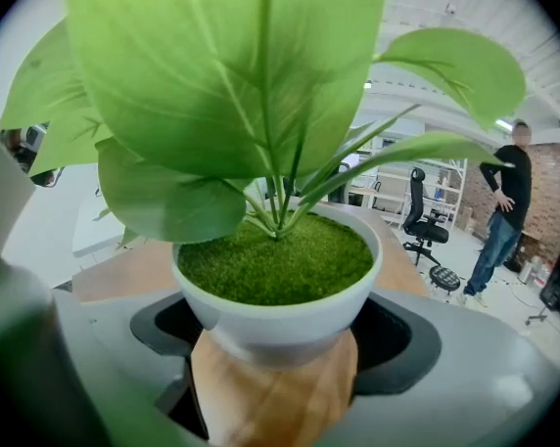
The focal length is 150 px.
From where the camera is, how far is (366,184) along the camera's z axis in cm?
191.2

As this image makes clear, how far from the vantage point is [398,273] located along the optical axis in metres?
0.241

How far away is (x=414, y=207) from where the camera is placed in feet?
4.806

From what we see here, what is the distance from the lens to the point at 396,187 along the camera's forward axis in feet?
11.293

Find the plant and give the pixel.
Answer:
(278, 290)

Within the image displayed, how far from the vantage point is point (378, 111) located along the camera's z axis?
2.483 m

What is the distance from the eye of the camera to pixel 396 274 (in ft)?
0.786
